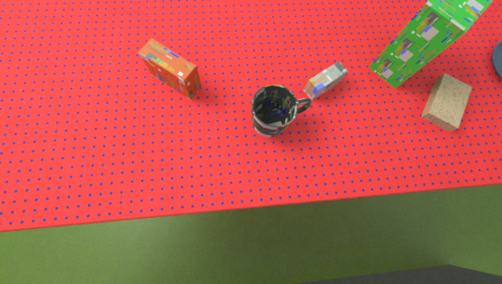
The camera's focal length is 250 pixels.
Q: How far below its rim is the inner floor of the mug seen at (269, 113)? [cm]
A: approximately 6.5 cm
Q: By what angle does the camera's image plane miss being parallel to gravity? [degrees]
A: approximately 73 degrees
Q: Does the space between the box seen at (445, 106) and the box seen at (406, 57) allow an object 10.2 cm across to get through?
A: no
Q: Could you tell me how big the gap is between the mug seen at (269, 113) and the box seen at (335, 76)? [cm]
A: approximately 3.0 cm
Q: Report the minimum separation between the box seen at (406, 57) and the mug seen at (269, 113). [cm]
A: approximately 17.5 cm
